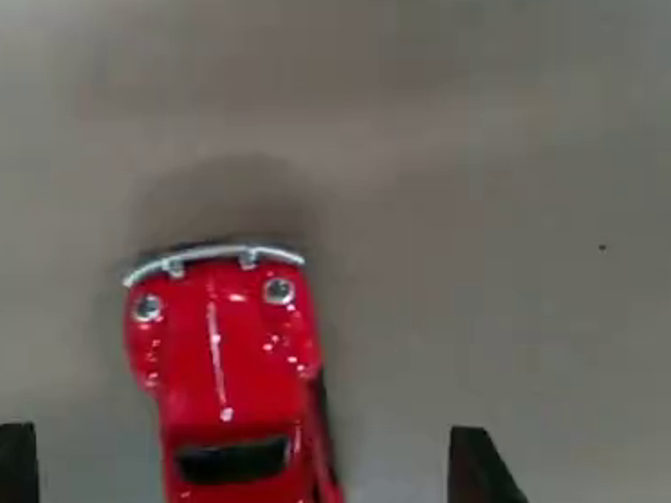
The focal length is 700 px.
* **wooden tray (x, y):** Not found
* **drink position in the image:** Not in this picture
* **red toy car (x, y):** x=233, y=429
